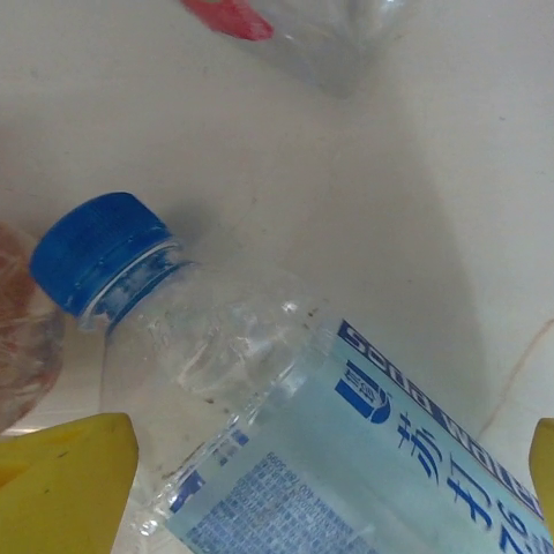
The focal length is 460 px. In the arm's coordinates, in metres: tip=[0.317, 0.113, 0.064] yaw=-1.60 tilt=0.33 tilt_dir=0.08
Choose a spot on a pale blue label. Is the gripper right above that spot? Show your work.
Pale blue label: at (297, 427)
Spot straight below the gripper: (335, 439)
Error right in the image: about -0.007 m
Error up in the image: about 0.004 m
Image right, in the arm's axes = (cos(yaw), sin(yaw)) = (cos(-1.60), sin(-1.60)) = (-0.029, -1.000)
Image up, in the arm's axes = (-sin(yaw), cos(yaw)) = (1.000, -0.029)
Move = error right * image right + error up * image up = -0.007 * (-0.029, -1.000) + 0.004 * (1.000, -0.029) = (0.004, 0.007) m
Target = tip + move = (0.317, 0.113) + (0.004, 0.007) = (0.321, 0.120) m
Distance to move = sqrt(0.004^2 + 0.007^2) = 0.008 m
Lined up (within 0.02 m)? 0.008 < 0.02, so yes
